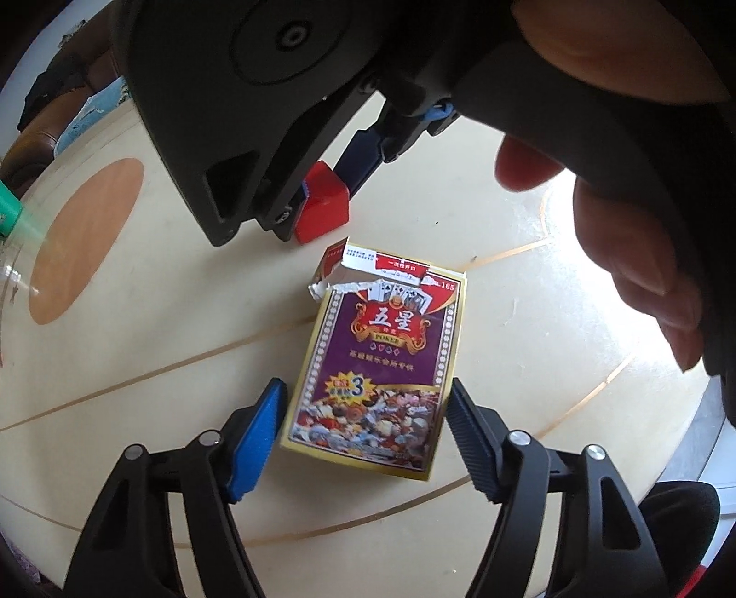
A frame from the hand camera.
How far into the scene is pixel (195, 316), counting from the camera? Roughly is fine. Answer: About 14 cm from the camera.
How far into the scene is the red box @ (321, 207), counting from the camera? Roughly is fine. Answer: About 13 cm from the camera.
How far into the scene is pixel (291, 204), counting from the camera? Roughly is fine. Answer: About 11 cm from the camera.
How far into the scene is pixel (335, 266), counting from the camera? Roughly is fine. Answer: About 12 cm from the camera.
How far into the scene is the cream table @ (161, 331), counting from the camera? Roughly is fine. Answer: About 13 cm from the camera.
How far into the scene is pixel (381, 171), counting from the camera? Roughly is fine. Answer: About 17 cm from the camera.
